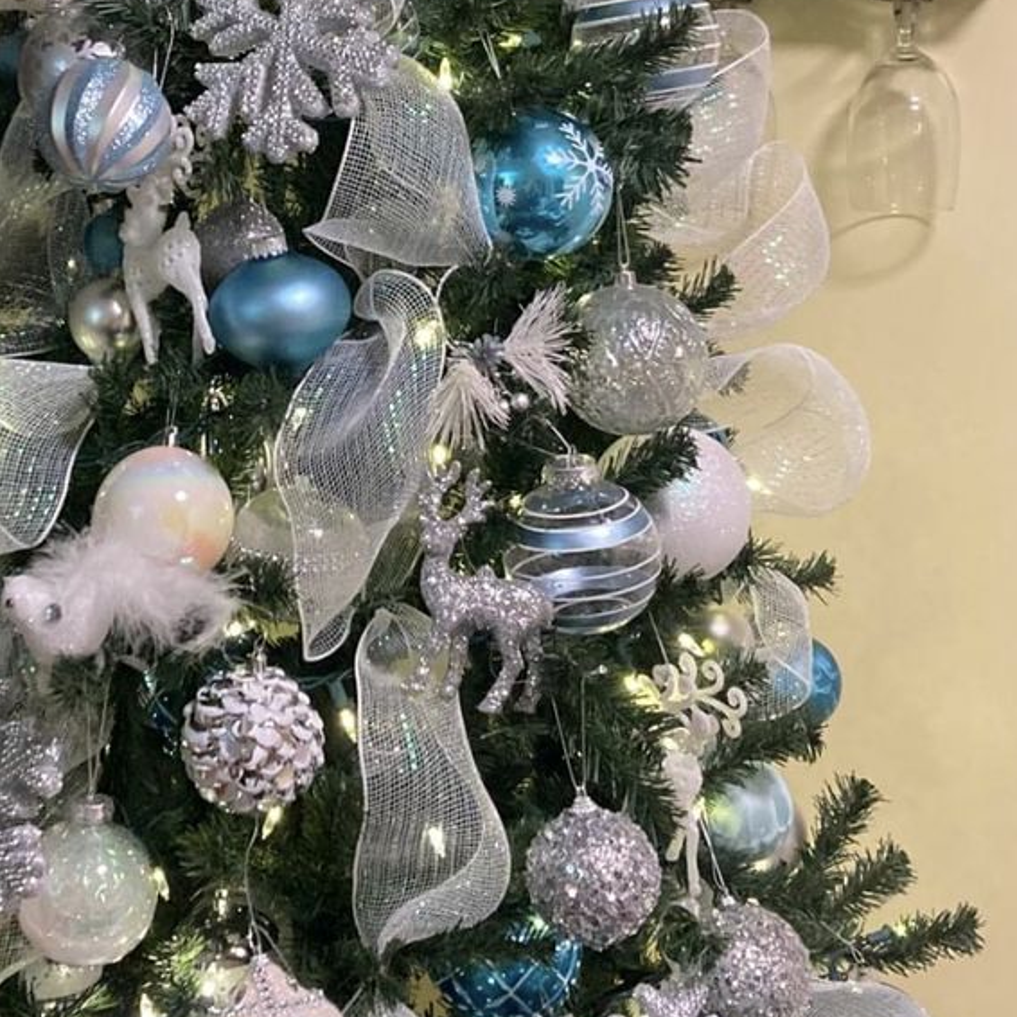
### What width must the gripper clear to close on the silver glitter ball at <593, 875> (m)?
Around 0.071 m

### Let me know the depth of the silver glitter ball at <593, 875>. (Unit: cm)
Around 116.5 cm

